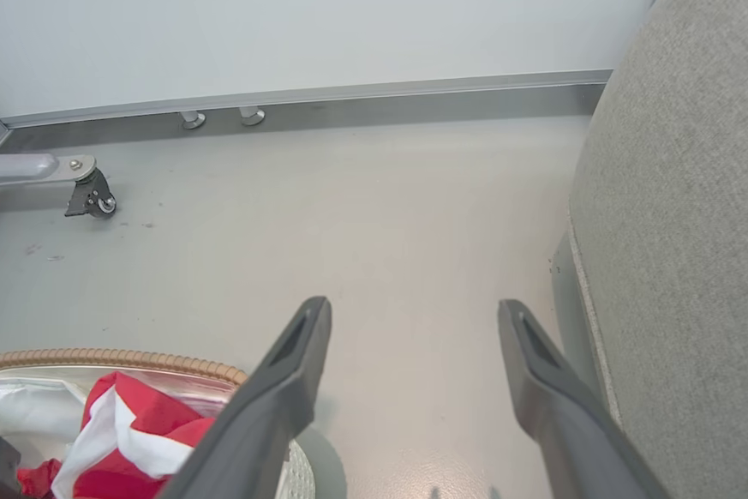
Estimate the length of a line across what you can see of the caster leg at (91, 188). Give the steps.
Actual size ≈ 6.0 cm
Edges: (90, 214), (93, 170)
Size in pixels = √((93 − 90)² + (214 − 170)²) = 44 px
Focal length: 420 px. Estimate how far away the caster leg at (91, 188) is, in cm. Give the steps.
Distance = focal length × actual size ÷ size in pixels = 420 × 6.0 ÷ 44 = 57.3 cm
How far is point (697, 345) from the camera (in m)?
0.178
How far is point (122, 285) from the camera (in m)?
0.523
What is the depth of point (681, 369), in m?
0.189
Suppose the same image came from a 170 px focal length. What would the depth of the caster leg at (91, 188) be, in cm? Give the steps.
Distance = focal length × actual size ÷ size in pixels = 170 × 6.0 ÷ 44 = 23.2 cm
